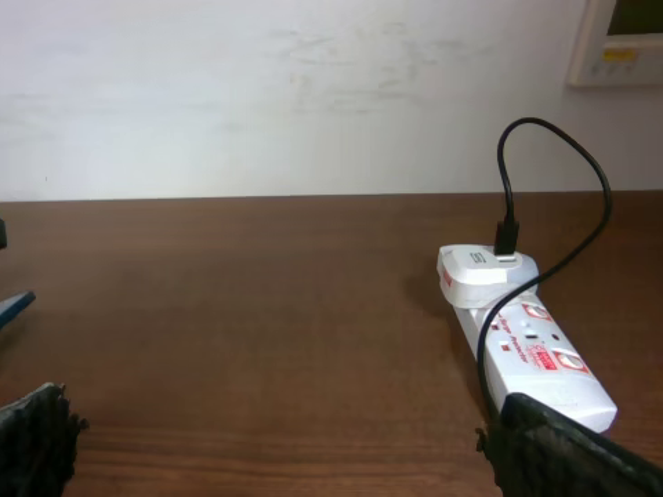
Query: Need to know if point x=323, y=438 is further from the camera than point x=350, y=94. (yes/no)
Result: no
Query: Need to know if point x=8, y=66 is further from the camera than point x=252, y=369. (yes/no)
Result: yes
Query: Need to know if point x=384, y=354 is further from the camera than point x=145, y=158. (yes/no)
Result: no
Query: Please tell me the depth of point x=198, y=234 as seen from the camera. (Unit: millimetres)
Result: 525 millimeters
